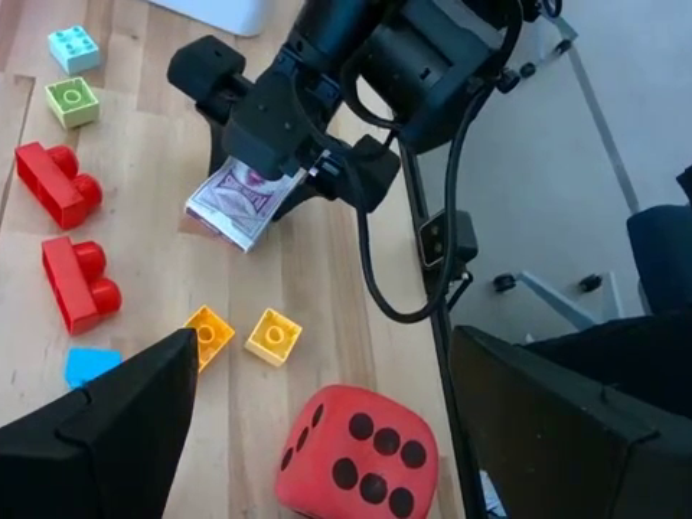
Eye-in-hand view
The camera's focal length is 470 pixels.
Tallying items from right to left across the image, does the red block @ <87, 293> get tallied before the pink-red die @ <359, 456>?
A: yes
B: no
B
If the red block @ <87, 293> is towed to the left on screen, is it being pulled toward the pink-red die @ <359, 456>?
A: yes
B: no
B
